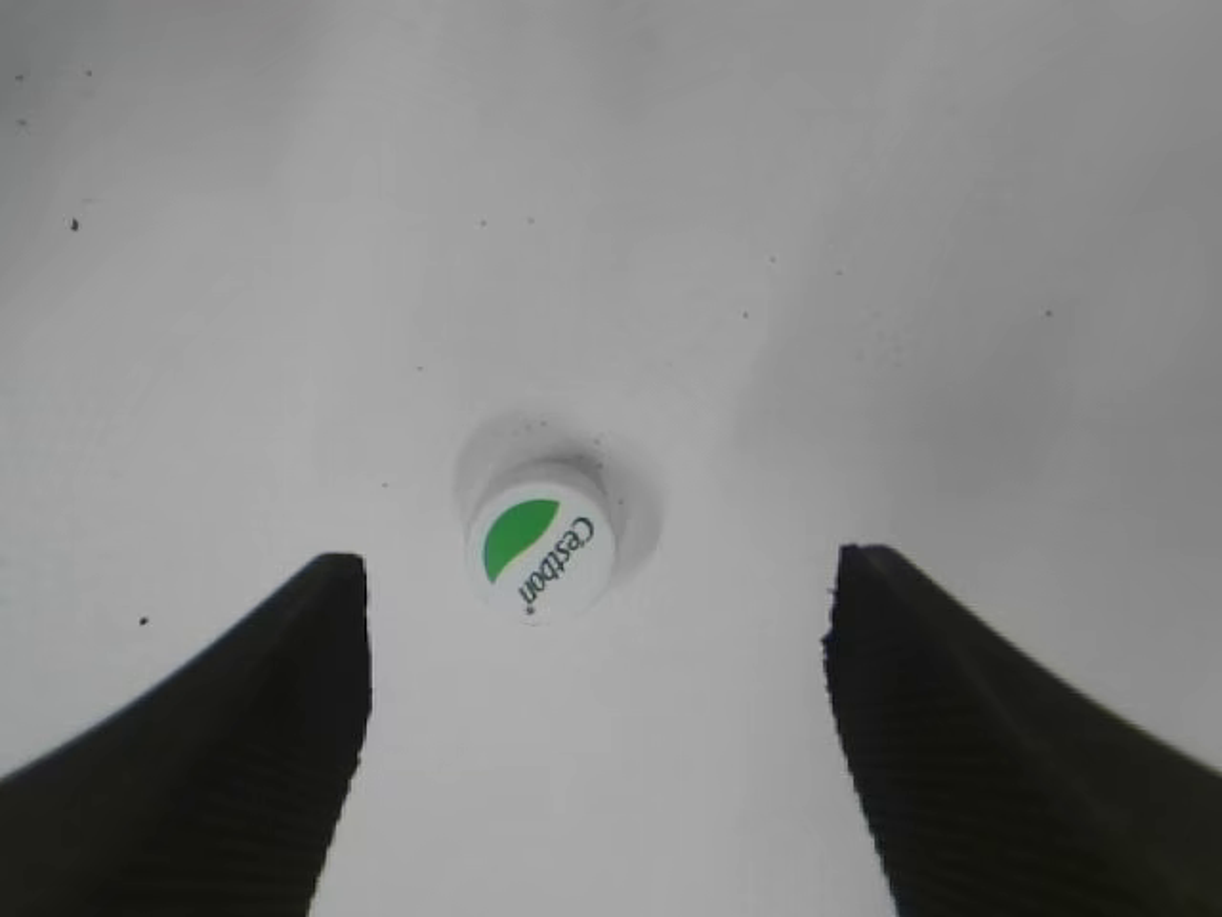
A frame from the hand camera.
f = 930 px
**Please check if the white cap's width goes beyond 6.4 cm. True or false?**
false

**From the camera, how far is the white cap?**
Measured from the camera, the white cap is 18.7 cm away.

